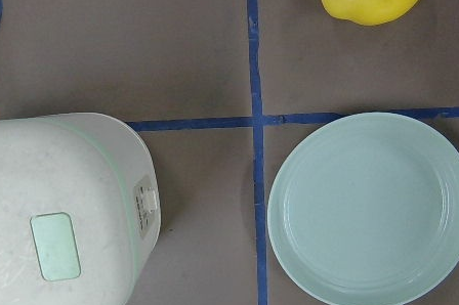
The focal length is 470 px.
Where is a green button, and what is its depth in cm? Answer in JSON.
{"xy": [53, 235], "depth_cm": 30.6}
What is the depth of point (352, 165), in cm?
46.9
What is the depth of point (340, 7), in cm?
41.2
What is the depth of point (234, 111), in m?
0.470
